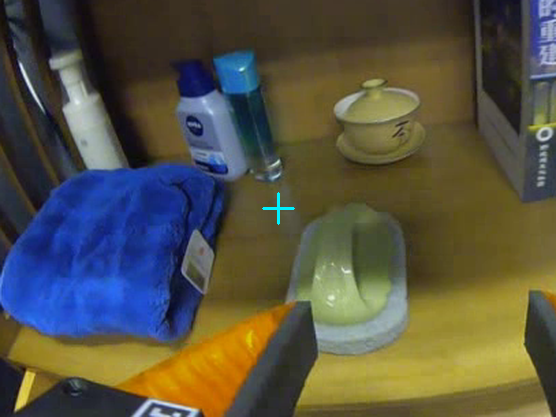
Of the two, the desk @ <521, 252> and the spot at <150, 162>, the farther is the spot at <150, 162>.
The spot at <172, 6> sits 45.1 cm from the camera.
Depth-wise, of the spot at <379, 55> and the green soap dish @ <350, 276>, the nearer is the green soap dish @ <350, 276>.
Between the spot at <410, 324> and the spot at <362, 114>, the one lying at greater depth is the spot at <362, 114>.
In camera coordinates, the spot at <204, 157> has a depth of 48.4 cm.
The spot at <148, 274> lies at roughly 29.9 cm from the camera.
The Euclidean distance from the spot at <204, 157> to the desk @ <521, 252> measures 33.5 cm.
